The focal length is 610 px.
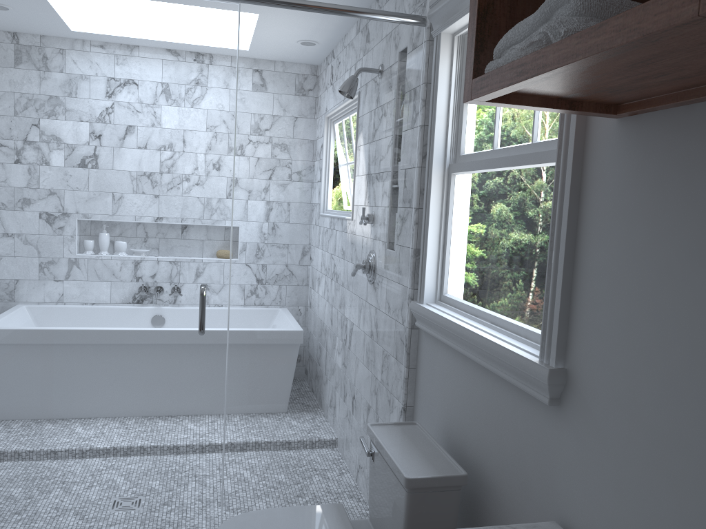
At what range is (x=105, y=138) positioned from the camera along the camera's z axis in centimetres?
639

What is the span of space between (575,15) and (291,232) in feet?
19.4

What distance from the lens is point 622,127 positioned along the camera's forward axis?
4.25 ft

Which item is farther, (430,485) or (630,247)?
(430,485)

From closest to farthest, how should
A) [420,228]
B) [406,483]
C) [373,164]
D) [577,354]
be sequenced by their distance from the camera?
1. [577,354]
2. [406,483]
3. [420,228]
4. [373,164]

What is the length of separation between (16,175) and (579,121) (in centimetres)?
607

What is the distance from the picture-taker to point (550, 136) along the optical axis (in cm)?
1276

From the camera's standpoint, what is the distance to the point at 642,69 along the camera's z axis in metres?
0.96

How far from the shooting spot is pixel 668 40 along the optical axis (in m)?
0.80

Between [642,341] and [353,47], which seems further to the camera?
[353,47]

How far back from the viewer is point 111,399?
16.3 ft

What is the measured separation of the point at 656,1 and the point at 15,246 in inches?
247

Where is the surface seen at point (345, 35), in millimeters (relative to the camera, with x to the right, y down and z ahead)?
(-91, -2640, 7041)

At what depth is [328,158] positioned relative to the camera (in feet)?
22.6

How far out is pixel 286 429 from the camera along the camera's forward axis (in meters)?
5.27

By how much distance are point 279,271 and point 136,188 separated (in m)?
1.69

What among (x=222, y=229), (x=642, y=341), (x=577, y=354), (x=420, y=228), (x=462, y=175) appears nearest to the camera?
(x=642, y=341)

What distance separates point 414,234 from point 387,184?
3.37 meters

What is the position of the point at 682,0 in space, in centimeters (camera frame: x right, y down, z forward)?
(36, -29, 66)

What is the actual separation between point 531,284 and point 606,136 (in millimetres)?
11519

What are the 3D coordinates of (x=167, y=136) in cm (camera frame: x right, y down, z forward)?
(-200, -139, 659)

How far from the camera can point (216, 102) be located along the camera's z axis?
6914mm

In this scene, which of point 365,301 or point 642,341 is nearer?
point 642,341
